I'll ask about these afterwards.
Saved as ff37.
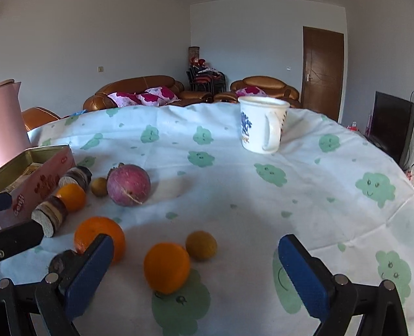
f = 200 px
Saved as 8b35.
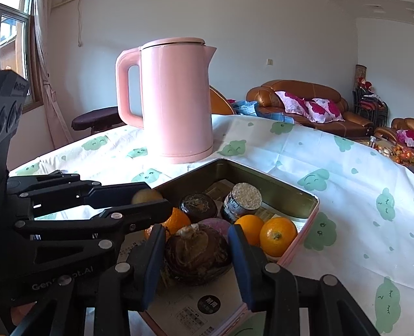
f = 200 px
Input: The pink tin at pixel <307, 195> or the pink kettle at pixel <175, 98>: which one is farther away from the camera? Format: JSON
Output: {"value": "pink kettle"}
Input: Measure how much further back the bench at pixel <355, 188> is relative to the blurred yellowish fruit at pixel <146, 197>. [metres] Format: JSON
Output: {"value_m": 0.123}
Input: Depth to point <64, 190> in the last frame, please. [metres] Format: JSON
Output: {"value_m": 0.121}
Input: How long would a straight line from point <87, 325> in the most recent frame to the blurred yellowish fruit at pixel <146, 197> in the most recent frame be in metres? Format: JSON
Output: {"value_m": 0.113}
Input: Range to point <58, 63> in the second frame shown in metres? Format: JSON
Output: {"value_m": 1.655}
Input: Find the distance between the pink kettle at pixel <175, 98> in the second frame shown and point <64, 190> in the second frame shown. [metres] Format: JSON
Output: {"value_m": 0.248}
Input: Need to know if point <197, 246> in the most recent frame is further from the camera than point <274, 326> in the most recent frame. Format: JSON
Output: {"value": true}
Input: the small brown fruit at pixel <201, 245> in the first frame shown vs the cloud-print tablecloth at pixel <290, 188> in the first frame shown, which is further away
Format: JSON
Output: {"value": "cloud-print tablecloth"}
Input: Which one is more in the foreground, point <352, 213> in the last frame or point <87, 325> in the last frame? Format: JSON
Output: {"value": "point <87, 325> in the last frame"}
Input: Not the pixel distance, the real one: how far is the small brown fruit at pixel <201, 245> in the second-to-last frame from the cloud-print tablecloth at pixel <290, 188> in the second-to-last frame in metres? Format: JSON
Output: {"value_m": 0.163}
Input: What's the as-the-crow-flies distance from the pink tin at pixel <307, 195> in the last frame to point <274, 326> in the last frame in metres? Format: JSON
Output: {"value_m": 0.183}
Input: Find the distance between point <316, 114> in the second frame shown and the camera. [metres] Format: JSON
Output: {"value_m": 2.222}
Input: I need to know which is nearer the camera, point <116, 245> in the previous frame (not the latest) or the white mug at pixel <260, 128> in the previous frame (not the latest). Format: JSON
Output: {"value": "point <116, 245> in the previous frame (not the latest)"}
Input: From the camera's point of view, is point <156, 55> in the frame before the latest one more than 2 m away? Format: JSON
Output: {"value": true}
